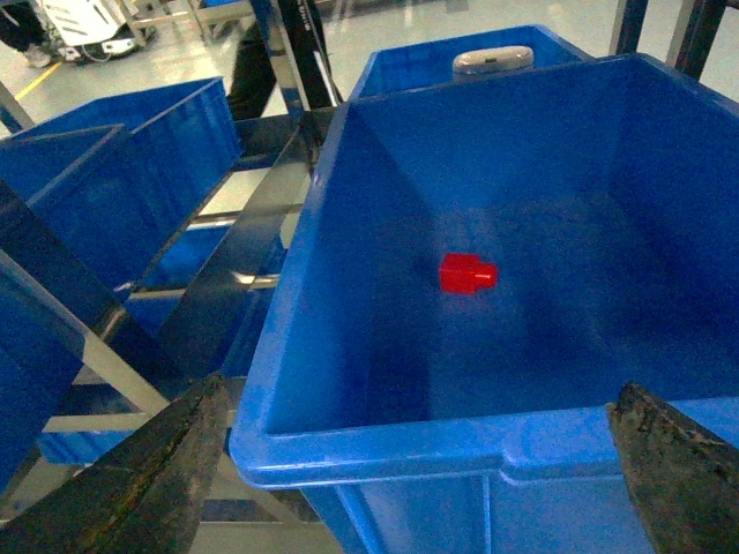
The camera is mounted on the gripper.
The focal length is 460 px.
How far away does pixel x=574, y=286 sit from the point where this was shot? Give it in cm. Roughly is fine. 49 centimetres.
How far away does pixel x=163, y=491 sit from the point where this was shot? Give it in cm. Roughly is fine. 7 centimetres.
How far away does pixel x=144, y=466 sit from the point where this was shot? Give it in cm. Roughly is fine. 7 centimetres.
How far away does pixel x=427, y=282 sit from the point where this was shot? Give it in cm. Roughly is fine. 54 centimetres.
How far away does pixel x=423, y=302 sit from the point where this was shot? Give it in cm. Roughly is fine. 51 centimetres.
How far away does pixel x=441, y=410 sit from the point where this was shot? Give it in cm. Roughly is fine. 41 centimetres.
